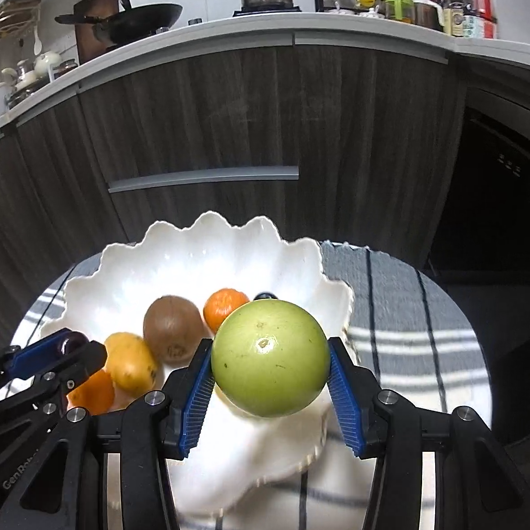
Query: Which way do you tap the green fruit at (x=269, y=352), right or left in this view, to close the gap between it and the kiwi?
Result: left
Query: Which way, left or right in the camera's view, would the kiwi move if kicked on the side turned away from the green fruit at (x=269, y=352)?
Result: right
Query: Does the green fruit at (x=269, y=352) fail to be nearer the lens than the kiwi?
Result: no
